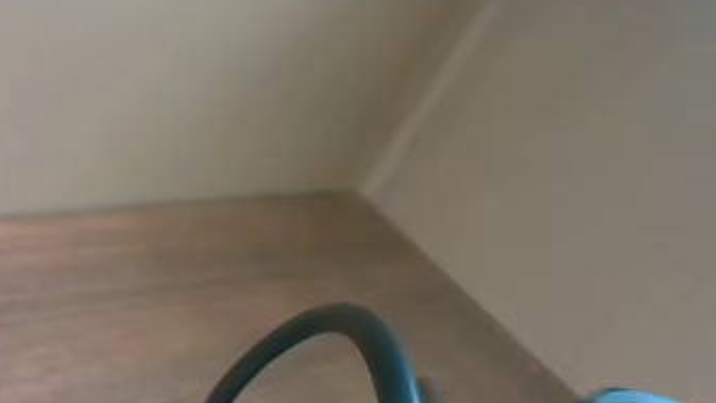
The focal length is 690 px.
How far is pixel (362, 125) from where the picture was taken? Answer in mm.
936

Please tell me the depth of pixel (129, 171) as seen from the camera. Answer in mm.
682

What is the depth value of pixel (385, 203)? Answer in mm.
1045

